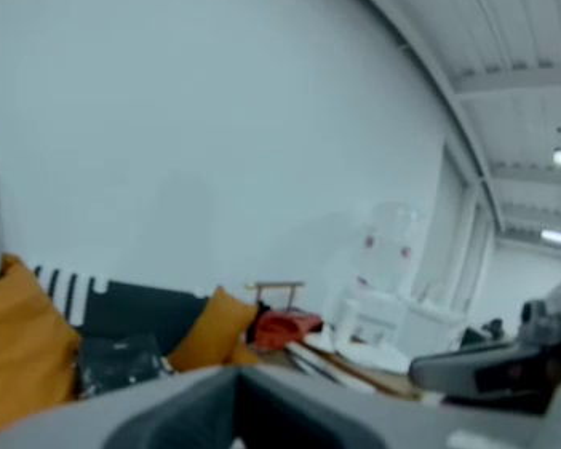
Find the distance between the point at 214,365 and the camera. Tell me briefly.
=> About 72.5 centimeters.
Where along the depth axis is the point at 299,270, counting from the camera? Answer in a sentence.
=> It's 124.4 centimeters away.
How far off is the point at 355,37 from whoever took this picture? Answer in a sentence.
=> The depth is 140.1 centimeters.
Along the viewing direction, how far away is the point at 58,202? Answer in a sentence.
=> It's 59.1 centimeters away.
Figure out whether the point at 104,184 or the point at 355,261 is nearer the camera. Tell me briefly.
=> Should be the point at 104,184.
How far does the camera sit from the point at 306,42? Tell me briefly.
=> Maybe 115.9 centimeters.
The point at 214,365 and the point at 299,270: distance? Answer in a sentence.
=> My estimate is 65.7 centimeters.
Find the distance between the point at 104,184 and the point at 355,261. Tell me briefly.
=> About 141.5 centimeters.
